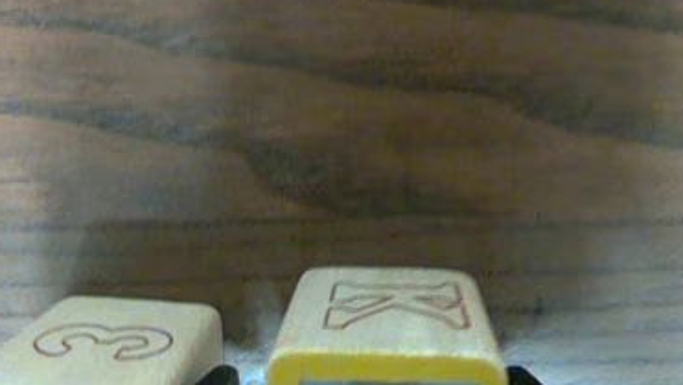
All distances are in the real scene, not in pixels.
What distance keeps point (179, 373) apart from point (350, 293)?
2.7 centimetres

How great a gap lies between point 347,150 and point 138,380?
4.6cm

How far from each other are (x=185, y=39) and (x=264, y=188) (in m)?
0.027

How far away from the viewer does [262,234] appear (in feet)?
0.337

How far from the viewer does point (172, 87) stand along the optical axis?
9.8cm

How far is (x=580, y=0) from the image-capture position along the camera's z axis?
0.091 metres

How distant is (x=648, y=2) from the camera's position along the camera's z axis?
3.56 inches

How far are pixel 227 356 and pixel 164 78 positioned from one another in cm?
5.0

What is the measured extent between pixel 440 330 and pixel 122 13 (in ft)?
0.228

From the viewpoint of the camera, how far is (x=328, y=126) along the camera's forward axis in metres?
0.098

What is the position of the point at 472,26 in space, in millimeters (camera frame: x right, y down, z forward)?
(21, -26, 93)

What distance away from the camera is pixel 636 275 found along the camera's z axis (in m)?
0.100

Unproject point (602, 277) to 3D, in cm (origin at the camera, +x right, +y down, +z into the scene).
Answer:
(4.5, 1.4, 10.0)

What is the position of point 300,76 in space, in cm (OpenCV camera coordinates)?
(-0.6, -1.9, 9.7)

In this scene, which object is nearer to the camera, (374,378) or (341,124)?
(374,378)

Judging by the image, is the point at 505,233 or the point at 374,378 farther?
the point at 505,233

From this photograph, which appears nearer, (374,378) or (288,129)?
(374,378)

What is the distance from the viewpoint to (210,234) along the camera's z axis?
10.3 cm

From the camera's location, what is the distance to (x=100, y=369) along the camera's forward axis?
0.279ft

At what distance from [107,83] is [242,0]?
0.026 meters

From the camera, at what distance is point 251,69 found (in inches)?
3.82
